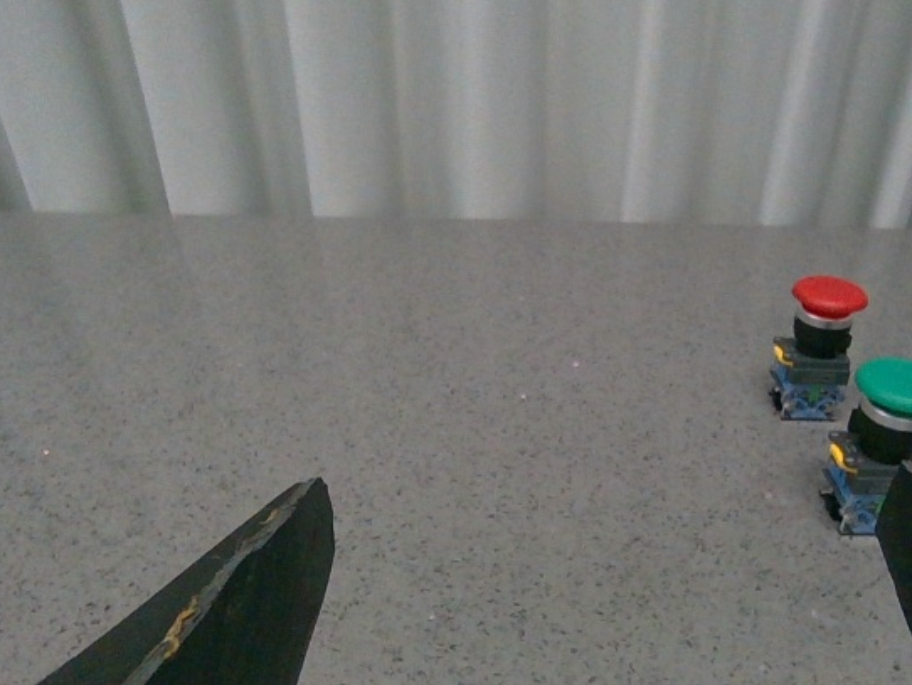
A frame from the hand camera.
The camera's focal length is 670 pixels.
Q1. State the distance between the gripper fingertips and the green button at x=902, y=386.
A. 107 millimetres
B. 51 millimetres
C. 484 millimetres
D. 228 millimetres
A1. D.

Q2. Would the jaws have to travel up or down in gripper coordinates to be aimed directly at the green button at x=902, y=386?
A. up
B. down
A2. B.

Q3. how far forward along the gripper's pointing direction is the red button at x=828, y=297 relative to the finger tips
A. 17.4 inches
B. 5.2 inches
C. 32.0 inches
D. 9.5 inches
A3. D.

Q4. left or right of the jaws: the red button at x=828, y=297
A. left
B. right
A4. B.

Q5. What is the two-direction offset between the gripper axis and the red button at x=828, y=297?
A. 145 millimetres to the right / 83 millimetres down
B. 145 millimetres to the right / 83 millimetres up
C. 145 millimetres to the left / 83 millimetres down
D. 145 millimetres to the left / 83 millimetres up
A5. A.

